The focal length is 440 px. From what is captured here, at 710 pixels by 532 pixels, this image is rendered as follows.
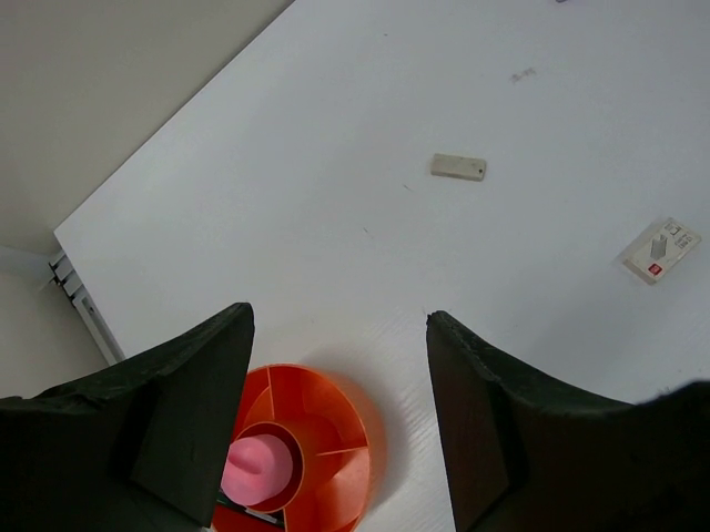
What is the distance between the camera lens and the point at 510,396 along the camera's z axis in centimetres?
7.4

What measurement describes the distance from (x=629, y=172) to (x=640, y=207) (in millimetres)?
37

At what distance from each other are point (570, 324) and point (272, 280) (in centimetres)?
30.3

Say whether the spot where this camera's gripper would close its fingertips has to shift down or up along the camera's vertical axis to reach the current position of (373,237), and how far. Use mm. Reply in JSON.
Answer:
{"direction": "up", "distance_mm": 51}

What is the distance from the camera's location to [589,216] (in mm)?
412

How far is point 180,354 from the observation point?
0.099 m

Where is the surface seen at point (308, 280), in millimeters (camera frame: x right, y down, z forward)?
(-50, 12, 471)

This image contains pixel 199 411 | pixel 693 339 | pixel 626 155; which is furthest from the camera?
pixel 626 155

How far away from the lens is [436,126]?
1.572ft

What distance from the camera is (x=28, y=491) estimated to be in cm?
5.5

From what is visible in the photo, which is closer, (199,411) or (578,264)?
(199,411)

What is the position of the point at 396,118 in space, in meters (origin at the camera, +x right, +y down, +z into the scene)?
(0.047, -0.173, 0.495)

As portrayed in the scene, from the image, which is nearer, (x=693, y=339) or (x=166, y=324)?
(x=693, y=339)

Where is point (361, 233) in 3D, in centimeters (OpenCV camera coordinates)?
(0.7, -3.9, 47.0)

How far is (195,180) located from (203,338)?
482 mm

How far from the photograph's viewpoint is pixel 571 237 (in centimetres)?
41.2

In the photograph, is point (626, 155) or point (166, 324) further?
point (166, 324)

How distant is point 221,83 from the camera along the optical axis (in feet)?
1.890

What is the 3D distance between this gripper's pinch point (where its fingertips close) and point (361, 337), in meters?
0.296

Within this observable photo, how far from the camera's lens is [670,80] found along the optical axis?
1.394 feet

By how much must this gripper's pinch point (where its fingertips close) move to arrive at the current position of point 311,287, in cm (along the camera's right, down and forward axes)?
(-4.1, 0.2, 31.9)

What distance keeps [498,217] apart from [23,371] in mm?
530

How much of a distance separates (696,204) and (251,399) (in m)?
0.447

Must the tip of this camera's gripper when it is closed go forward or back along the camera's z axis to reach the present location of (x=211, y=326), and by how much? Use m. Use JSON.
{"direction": "back", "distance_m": 0.027}

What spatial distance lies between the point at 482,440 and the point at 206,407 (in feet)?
0.216

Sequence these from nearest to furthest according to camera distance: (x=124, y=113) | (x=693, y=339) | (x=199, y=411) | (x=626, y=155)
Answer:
(x=199, y=411) < (x=693, y=339) < (x=626, y=155) < (x=124, y=113)

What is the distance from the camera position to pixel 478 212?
1.451 feet
